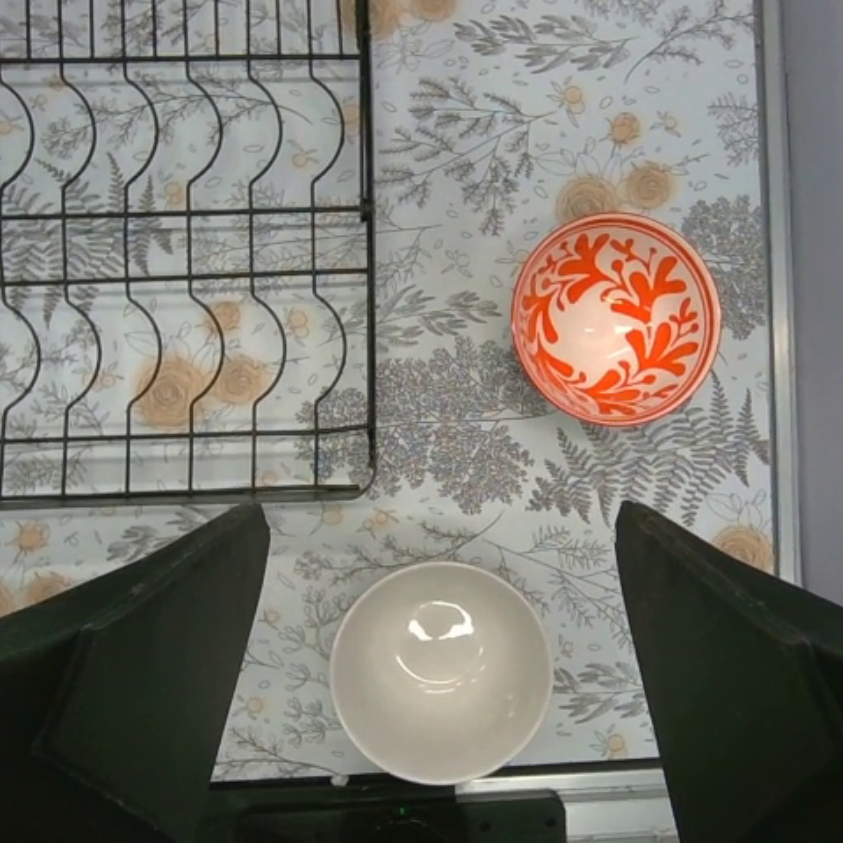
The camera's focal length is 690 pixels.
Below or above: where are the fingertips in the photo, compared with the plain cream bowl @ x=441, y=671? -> In the photo, the fingertips are above the plain cream bowl @ x=441, y=671.
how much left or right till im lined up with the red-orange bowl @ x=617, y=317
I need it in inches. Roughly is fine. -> 4 in right, approximately.
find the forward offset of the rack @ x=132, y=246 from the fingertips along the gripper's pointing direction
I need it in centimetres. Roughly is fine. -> 27 cm from the fingertips.
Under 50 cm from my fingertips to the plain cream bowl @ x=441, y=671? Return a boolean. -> true
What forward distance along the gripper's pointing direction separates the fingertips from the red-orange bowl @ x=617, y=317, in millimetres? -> 237 mm from the fingertips.
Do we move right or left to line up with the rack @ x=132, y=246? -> From what I can see, left.
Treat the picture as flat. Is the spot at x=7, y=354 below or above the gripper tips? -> The spot at x=7, y=354 appears above the gripper tips in the picture.
